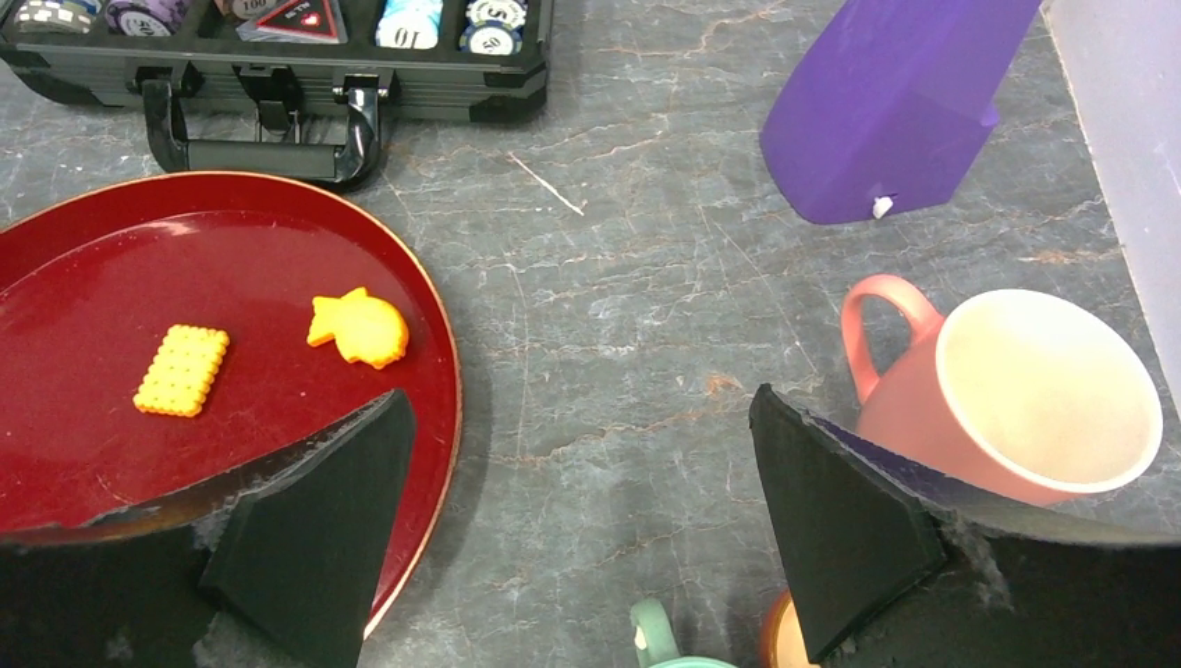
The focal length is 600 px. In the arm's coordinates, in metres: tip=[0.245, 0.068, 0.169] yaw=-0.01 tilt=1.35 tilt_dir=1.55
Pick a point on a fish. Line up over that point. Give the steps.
Fish: at (358, 320)
Going straight down, the gripper lands at: (573, 518)
Error right in the picture ≈ -0.113 m
Error up in the picture ≈ 0.096 m
Picture right, in the arm's axes = (cos(yaw), sin(yaw)) = (cos(-0.01), sin(-0.01)) = (1.000, -0.010)
Picture up, in the arm's axes = (-sin(yaw), cos(yaw)) = (0.010, 1.000)
Move = error right × picture right + error up × picture up = -0.113 × (1.000, -0.010) + 0.096 × (0.010, 1.000) = (-0.112, 0.097) m
Goal = tip + move = (0.245, 0.068) + (-0.112, 0.097) = (0.133, 0.165) m
Distance to move = √((-0.112)² + 0.097²) = 0.148 m
Lined up before the move (within 0.02 m)? 0.148 ≥ 0.02, so no
